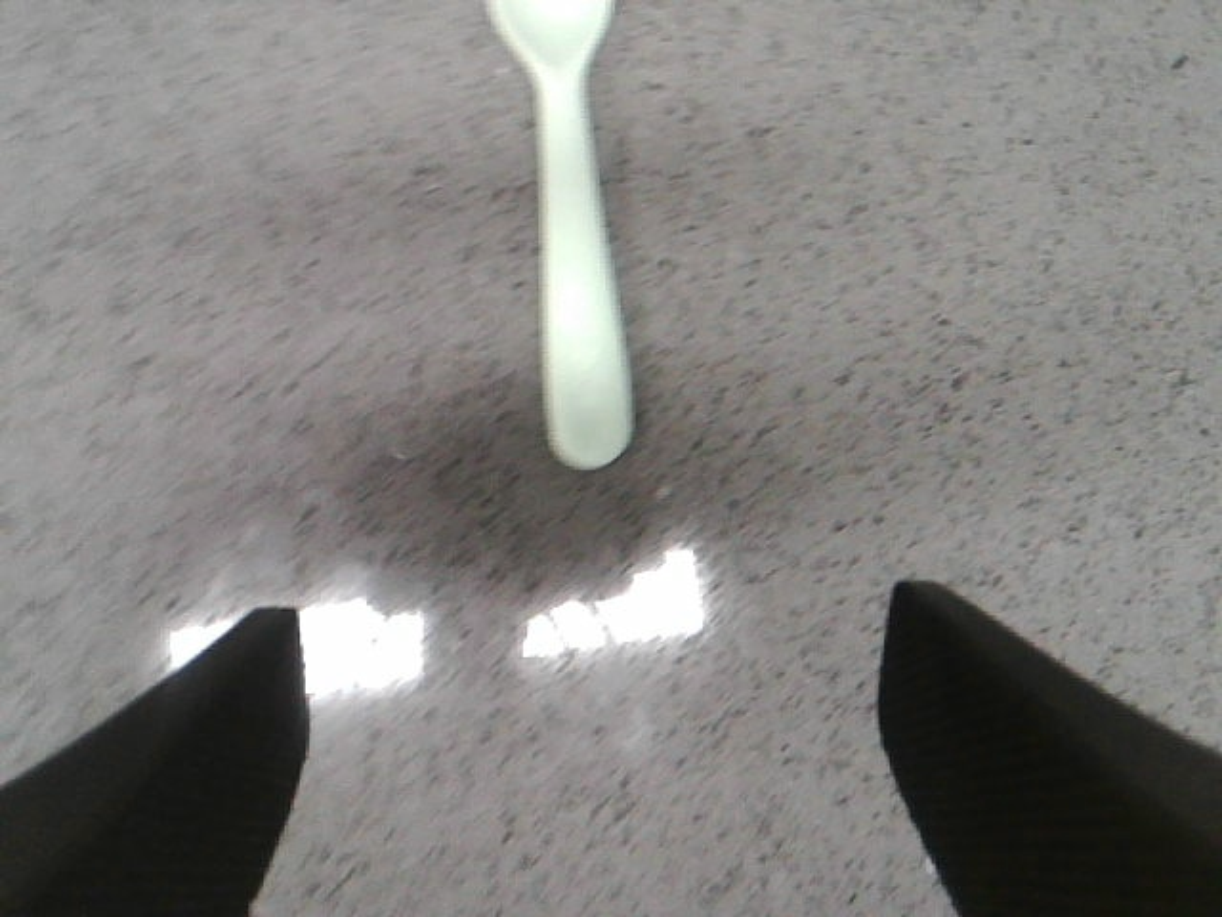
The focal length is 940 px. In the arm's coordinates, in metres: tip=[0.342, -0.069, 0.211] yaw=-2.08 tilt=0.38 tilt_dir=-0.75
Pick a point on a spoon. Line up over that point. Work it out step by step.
Spoon: pixel (554, 37)
Going straight down, the gripper lands at: (532, 524)
Gap right in the picture ≈ 0.004 m
Gap up in the picture ≈ 0.130 m
Picture right, in the arm's axes = (cos(yaw), sin(yaw)) = (cos(-2.08), sin(-2.08)) = (-0.487, -0.873)
Picture up, in the arm's axes = (-sin(yaw), cos(yaw)) = (0.873, -0.487)
Move = gap right · picture right + gap up · picture up = 0.004 · (-0.487, -0.873) + 0.130 · (0.873, -0.487) = (0.112, -0.067) m
New position = tip + move = (0.342, -0.069) + (0.112, -0.067) = (0.454, -0.136) m
Distance to move = √(0.112² + (-0.067)²) = 0.131 m
Lined up already (within 0.02 m)? 0.131 ≥ 0.02, so no
